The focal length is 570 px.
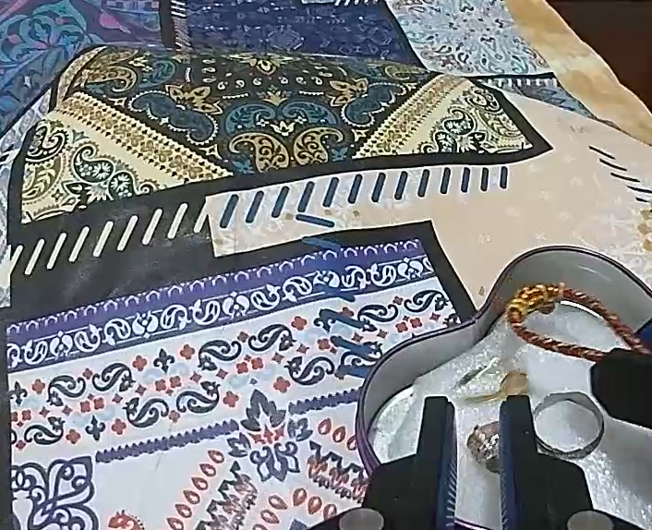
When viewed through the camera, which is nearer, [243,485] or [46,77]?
[243,485]

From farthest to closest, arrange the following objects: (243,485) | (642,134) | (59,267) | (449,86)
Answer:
1. (642,134)
2. (449,86)
3. (59,267)
4. (243,485)

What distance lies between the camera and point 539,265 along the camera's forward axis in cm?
16.9

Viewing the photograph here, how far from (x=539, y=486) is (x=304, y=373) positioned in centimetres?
10.6

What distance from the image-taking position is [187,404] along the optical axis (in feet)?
0.576

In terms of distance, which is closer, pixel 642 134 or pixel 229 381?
pixel 229 381

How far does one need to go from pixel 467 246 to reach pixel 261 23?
1.178 ft

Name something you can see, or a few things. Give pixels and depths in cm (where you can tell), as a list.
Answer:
- stone ring [483,440]
- silver band [570,423]
- heart-shaped tin [410,366]: 15.7 cm

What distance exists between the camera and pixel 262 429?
17.2 cm

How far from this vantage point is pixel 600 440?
0.457ft

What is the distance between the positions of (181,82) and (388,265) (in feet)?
0.429

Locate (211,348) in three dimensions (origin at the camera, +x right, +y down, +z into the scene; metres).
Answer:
(-0.039, 0.027, 0.186)

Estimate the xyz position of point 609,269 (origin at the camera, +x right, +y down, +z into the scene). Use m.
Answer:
(0.088, 0.001, 0.162)

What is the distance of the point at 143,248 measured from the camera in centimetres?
20.3

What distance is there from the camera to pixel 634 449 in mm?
133

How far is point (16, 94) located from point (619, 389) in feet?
1.100

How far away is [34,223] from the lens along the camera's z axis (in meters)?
0.205

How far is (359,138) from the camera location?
0.239m
